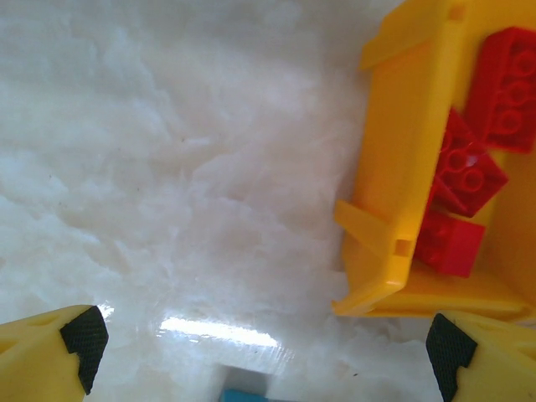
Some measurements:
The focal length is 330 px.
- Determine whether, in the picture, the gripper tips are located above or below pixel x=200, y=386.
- above
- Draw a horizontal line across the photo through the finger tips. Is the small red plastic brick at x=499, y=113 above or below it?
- above
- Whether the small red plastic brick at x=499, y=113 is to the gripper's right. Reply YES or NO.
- YES
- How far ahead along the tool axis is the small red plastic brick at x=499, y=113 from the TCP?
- 11.9 cm
